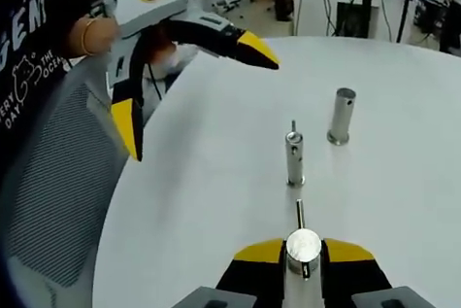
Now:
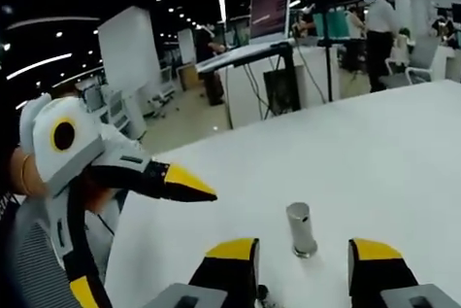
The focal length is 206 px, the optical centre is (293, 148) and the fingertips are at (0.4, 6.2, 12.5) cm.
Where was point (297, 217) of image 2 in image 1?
[344, 98]
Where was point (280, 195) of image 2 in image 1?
[329, 94]
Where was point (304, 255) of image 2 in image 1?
[335, 141]
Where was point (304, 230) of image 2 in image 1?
[344, 115]
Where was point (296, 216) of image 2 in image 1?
[344, 96]
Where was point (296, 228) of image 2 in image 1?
[338, 111]
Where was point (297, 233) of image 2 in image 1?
[337, 117]
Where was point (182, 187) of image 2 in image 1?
[252, 49]
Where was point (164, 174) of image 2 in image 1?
[238, 36]
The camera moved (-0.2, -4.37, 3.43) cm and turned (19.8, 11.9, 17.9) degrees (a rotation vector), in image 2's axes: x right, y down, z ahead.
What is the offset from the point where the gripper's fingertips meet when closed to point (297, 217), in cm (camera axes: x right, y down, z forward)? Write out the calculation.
Match in image 1: (344, 98)
Lens distortion: too large to triangulate
Depth by eye ≈ 16.1 cm
Right of the camera ≈ 0.3 cm
Down from the camera ≈ 5.6 cm
From the fingertips = (right, down, depth) - fingertips = (0.3, 5.6, 16.1) - (0.4, 6.2, 12.5) = (-0.1, -0.6, 3.6) cm
Between the fingers? no
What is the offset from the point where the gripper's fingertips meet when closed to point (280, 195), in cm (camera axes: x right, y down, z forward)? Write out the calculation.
Match in image 1: (329, 94)
Lens distortion: too large to triangulate
Depth by eye ≈ 27.4 cm
Right of the camera ≈ -1.7 cm
Down from the camera ≈ 6.4 cm
From the fingertips = (right, down, depth) - fingertips = (-1.7, 6.4, 27.4) - (0.4, 6.2, 12.5) = (-2.1, 0.2, 14.9) cm
Between the fingers? no
